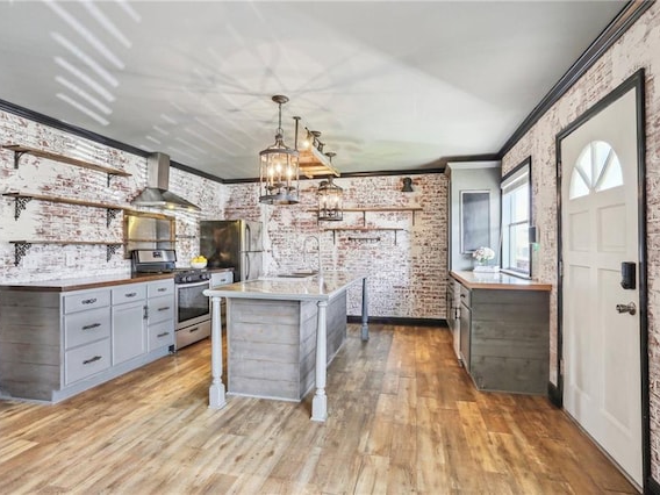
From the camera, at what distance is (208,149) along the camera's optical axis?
4.83 m

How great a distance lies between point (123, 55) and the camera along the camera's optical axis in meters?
2.44

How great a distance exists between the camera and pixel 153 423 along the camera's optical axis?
8.95 ft

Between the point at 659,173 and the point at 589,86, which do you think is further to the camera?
the point at 589,86

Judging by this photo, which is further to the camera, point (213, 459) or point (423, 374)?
point (423, 374)

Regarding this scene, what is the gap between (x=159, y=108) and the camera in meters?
3.39

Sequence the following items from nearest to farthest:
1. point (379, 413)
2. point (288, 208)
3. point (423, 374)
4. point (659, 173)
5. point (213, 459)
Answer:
point (659, 173), point (213, 459), point (379, 413), point (423, 374), point (288, 208)

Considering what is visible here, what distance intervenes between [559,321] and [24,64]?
14.2 feet

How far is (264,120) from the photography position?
12.2ft

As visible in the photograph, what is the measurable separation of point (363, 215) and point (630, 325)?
4.42 m

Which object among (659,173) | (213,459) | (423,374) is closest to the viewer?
(659,173)

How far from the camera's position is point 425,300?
604 centimetres

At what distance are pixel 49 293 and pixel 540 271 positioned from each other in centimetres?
426

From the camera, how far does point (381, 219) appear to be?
6197 mm

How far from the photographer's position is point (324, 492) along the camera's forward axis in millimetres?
1974

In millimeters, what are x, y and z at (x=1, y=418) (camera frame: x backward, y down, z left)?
(-2822, 1283, 2458)

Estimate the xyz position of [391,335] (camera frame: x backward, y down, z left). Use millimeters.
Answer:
(-5420, 1252, -869)

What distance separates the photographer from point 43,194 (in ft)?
11.7

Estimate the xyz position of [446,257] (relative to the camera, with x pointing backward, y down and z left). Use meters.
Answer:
(-5.88, 0.15, -1.80)

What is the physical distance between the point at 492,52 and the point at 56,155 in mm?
3775

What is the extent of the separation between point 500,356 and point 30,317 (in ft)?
13.2

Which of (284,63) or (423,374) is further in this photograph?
(423,374)

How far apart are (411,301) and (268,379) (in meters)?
3.46
